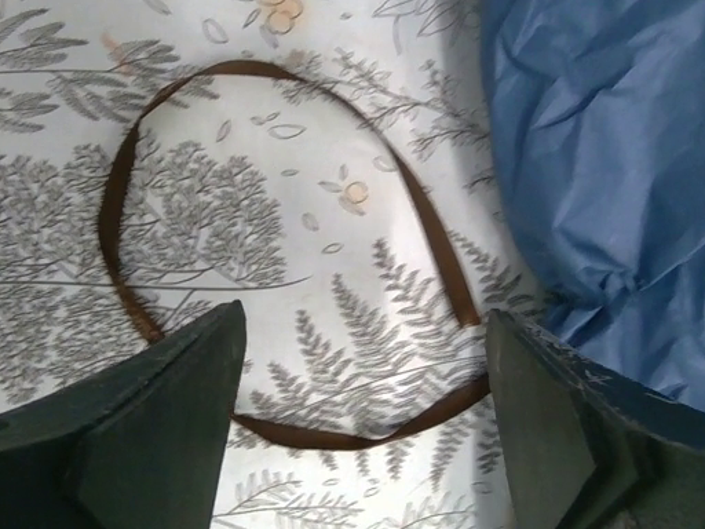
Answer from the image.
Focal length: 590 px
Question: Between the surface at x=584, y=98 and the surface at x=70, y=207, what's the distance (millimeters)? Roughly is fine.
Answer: 162

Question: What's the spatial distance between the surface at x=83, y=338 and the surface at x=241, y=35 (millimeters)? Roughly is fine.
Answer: 111

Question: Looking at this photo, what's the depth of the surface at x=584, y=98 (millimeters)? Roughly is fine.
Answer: 171

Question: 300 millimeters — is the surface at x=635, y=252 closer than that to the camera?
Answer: Yep

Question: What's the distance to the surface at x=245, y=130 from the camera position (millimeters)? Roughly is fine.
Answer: 198

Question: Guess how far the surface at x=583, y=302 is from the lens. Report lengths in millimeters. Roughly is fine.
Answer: 191

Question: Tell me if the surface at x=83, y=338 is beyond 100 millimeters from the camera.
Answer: Yep

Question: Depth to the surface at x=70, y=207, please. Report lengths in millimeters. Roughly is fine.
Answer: 189

